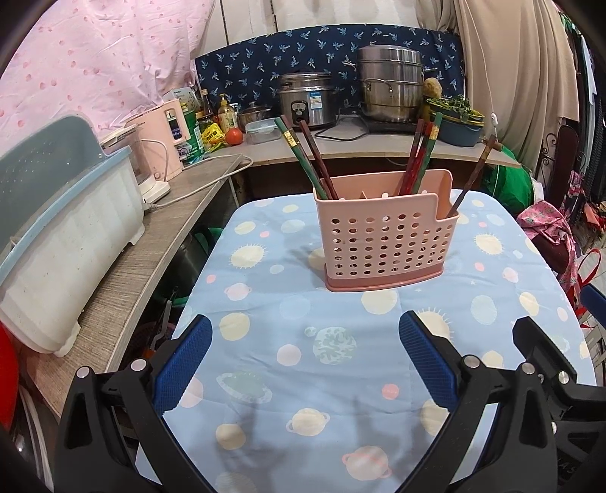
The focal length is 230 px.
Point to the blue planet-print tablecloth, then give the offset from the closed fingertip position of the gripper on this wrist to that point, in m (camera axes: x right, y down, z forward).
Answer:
(341, 379), offset (0.042, 0.115, 0.097)

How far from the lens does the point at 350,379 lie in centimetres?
22.6

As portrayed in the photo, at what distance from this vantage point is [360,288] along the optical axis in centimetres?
31.8

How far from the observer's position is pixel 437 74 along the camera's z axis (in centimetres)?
79.5

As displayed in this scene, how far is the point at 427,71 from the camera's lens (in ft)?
2.702

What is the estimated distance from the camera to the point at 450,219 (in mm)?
247

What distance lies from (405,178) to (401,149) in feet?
1.614

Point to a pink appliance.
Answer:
[163,144]

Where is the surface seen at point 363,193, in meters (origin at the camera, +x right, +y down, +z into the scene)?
(0.076, -0.067, 0.288)

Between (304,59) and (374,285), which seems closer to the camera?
(374,285)

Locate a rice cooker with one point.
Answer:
[307,101]

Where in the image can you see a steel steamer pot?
(390,87)

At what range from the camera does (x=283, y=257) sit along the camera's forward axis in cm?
39.5

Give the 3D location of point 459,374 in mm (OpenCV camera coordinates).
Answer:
(53, 44, 57)

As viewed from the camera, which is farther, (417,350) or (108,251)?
(108,251)

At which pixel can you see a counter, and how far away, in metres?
[159, 235], 0.388 metres

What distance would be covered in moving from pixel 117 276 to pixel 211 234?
1.344 feet

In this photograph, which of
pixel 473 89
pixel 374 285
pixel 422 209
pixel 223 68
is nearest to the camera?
pixel 422 209

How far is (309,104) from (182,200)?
642 mm

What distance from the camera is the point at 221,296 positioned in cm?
34.4

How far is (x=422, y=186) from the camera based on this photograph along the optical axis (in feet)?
0.929

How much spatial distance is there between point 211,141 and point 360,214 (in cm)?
89.5

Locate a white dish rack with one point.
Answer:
[57,247]
